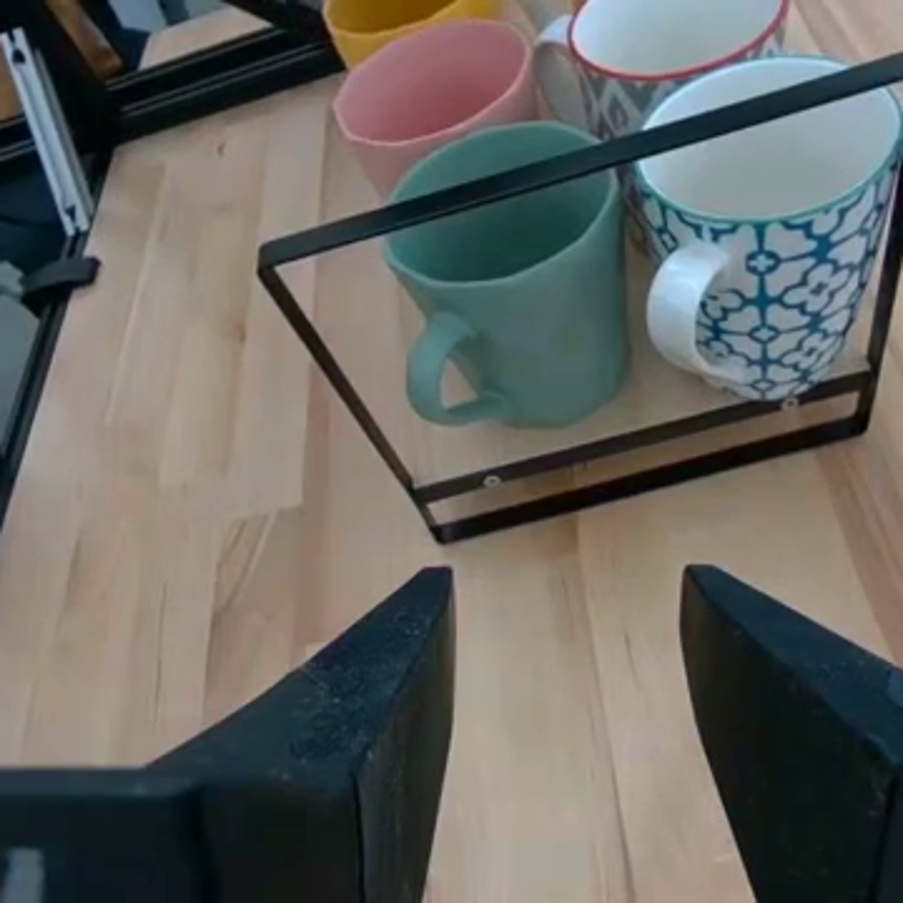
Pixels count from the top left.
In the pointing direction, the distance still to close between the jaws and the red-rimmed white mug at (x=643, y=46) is 301 mm.
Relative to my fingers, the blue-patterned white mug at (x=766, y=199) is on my right.
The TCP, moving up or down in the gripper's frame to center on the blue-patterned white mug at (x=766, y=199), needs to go 42 mm up.
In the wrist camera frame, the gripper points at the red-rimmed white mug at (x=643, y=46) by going up.
